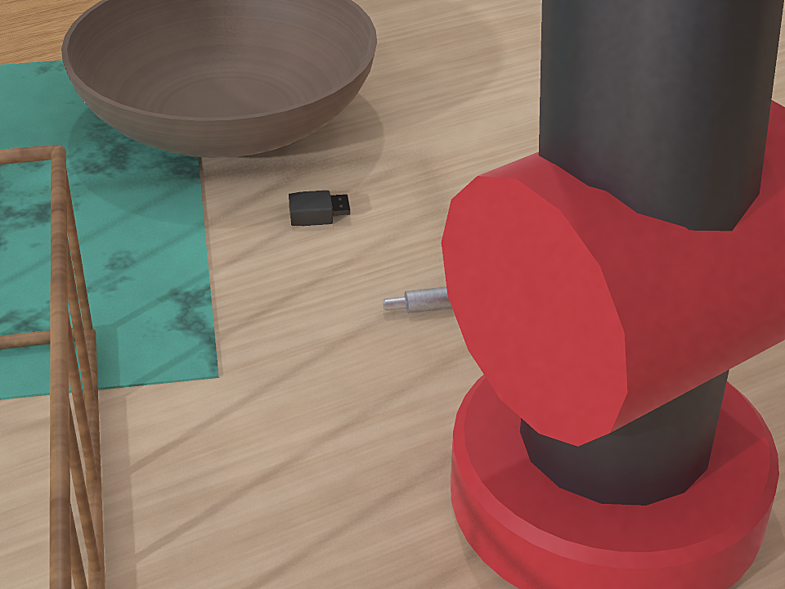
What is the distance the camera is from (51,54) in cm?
256.7

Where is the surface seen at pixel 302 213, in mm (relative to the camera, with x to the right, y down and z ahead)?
(-45, -40, 670)

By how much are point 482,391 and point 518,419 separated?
0.02m

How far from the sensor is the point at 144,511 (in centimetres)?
52.7

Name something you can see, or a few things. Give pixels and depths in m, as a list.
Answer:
- bowl (219, 69): 0.785 m

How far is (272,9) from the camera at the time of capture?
2.597 feet

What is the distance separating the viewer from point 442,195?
69.8 centimetres

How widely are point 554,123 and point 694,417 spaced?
120 mm

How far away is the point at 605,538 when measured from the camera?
0.47m

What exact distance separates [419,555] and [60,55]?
2219 mm

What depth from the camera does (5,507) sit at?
52.8 centimetres

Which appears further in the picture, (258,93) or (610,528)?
(258,93)

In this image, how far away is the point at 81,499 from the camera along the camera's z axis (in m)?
0.47

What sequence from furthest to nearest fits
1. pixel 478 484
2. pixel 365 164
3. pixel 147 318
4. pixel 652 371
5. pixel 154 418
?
1. pixel 365 164
2. pixel 147 318
3. pixel 154 418
4. pixel 478 484
5. pixel 652 371

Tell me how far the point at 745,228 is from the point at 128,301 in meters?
0.31

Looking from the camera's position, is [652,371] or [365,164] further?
[365,164]

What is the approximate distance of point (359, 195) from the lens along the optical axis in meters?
0.70

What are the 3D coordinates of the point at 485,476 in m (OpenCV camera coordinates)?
(0.034, 0.066, 0.495)
